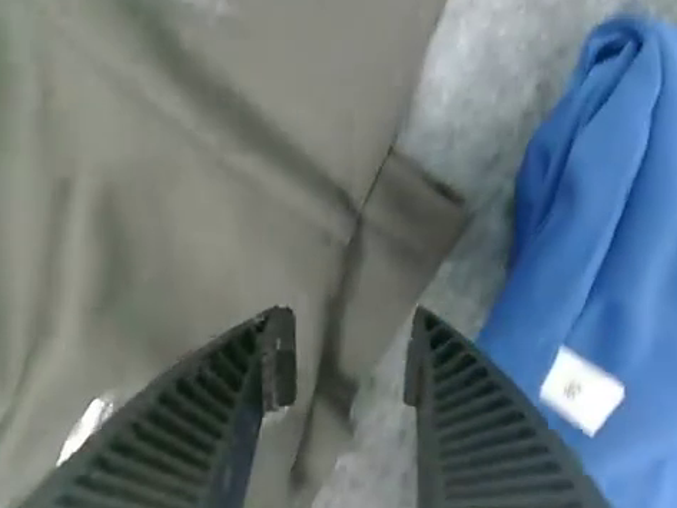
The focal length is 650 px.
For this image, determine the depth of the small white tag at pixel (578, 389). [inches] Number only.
6.4
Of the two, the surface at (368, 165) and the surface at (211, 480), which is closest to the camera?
surface at (211, 480)
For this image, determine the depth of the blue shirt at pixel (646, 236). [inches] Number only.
6.0
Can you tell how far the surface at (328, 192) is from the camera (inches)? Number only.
6.8
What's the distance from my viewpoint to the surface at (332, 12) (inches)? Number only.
6.4
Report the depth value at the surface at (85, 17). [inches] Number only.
6.1
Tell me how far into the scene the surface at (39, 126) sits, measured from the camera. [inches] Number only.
6.3
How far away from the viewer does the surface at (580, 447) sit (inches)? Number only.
6.6
